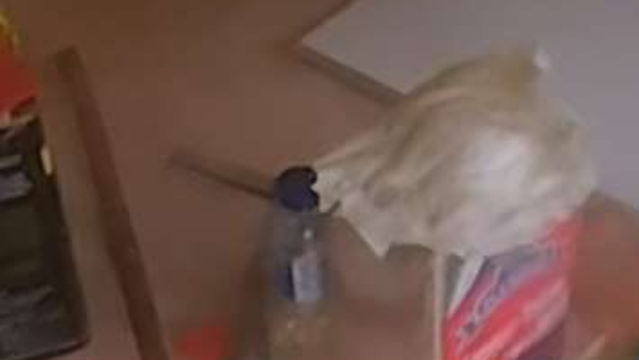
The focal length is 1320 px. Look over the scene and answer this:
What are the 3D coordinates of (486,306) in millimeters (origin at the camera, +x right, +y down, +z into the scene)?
(110, 83, 883)

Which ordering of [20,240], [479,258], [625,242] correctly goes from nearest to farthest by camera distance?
[479,258], [20,240], [625,242]

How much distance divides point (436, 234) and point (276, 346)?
231 mm

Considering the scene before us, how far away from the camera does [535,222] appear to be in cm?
84.2

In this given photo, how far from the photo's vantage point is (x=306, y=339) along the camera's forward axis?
39.11 inches

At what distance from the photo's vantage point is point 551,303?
3.138ft

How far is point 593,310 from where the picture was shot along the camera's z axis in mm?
1074

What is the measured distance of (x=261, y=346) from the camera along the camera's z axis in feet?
3.313

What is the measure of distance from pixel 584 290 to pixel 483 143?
0.275 meters

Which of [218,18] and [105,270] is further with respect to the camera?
[218,18]

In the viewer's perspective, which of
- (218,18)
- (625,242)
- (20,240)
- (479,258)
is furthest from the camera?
(218,18)

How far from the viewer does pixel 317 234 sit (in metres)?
0.915

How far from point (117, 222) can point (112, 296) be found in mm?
81

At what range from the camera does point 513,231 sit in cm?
83.5

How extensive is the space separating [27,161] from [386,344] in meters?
0.280

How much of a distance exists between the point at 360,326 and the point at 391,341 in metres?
0.033

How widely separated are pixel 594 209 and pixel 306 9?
17.24 inches

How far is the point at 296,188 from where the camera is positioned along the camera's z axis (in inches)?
34.50

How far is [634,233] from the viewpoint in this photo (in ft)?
3.517

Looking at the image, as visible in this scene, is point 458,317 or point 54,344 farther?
point 54,344

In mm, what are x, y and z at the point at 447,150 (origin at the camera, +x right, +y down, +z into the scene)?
(81, -19, 848)

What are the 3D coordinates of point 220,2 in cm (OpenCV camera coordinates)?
(-10.5, -18.8, 139.4)

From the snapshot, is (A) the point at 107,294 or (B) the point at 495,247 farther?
(A) the point at 107,294
